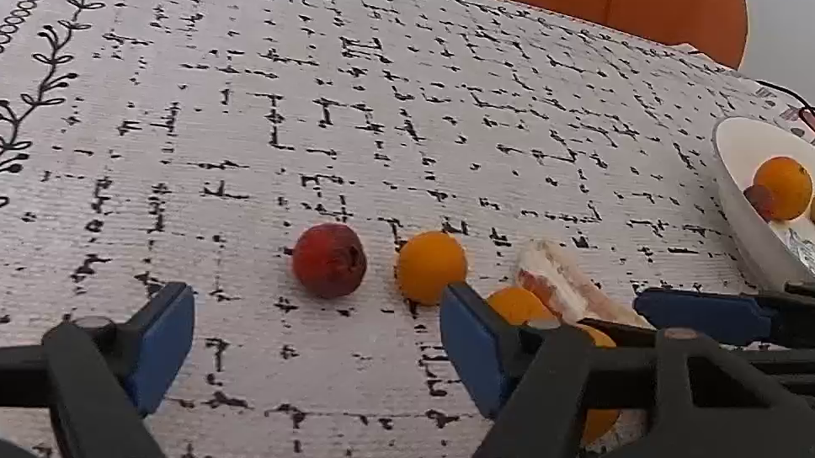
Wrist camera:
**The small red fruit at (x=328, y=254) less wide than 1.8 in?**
yes

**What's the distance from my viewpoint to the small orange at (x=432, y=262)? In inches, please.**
Somewhere near 8.0 in.

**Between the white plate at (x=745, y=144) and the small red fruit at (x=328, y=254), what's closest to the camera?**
The small red fruit is closer to the camera.

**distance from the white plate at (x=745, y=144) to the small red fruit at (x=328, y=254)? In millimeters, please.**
Straight line: 299 mm.

